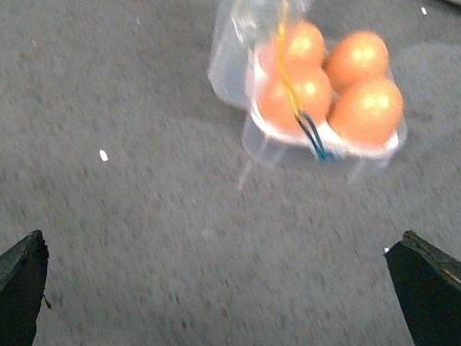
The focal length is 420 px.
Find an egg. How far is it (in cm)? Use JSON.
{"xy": [365, 116], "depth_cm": 24.9}
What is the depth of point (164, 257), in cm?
23.2
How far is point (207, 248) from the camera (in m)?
0.24
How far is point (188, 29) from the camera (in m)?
0.36
